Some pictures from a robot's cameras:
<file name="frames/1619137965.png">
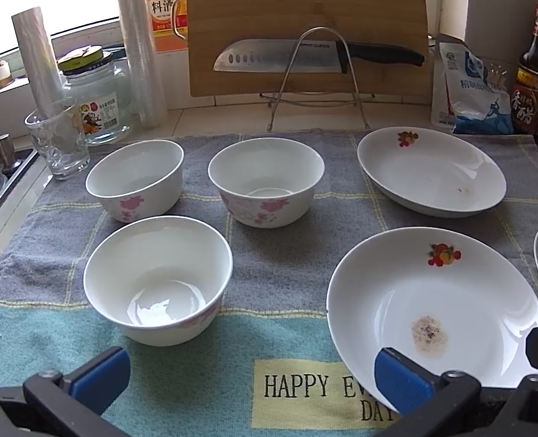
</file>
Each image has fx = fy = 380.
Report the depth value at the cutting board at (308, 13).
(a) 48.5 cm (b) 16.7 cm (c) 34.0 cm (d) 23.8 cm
(a)
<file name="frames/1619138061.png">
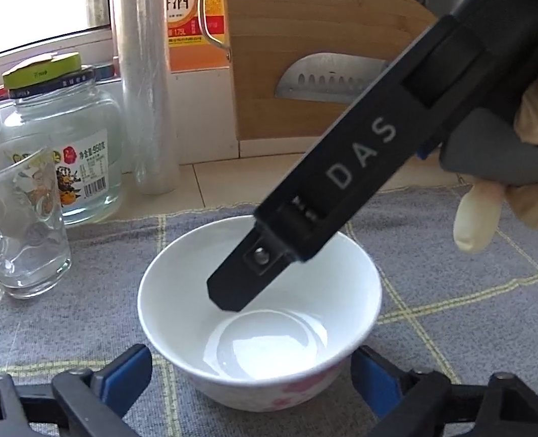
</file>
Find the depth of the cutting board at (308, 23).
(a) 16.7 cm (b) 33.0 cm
(b)
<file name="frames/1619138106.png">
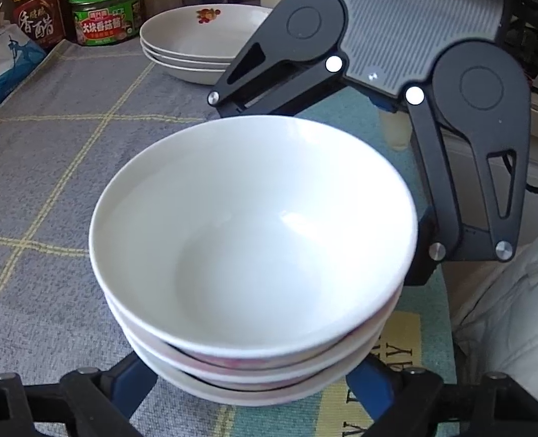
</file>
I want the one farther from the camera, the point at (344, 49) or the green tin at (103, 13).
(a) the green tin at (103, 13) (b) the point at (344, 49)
(a)
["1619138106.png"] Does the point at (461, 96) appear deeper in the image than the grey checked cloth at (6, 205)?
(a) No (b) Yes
(a)
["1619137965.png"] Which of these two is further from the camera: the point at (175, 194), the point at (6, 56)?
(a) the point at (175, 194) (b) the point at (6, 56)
(b)
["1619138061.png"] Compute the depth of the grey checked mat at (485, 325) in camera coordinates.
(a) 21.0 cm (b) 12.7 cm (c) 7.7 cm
(a)
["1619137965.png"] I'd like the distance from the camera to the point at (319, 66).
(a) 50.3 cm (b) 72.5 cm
(a)
